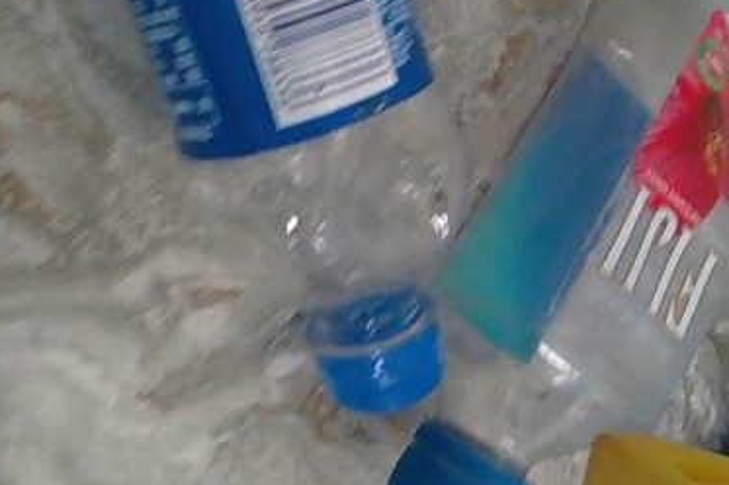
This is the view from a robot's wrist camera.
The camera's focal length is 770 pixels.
(1) Of the two ends of the x-interval covering the blue-label bottle seen at (278, 16) and the Fiji bottle seen at (634, 210), which, left or right, is set by the Fiji bottle seen at (634, 210)?
Solution: right
(2) Poking the blue-label bottle seen at (278, 16) so it drifts away from the Fiji bottle seen at (634, 210): left or right side, as the camera sees it?
Solution: right
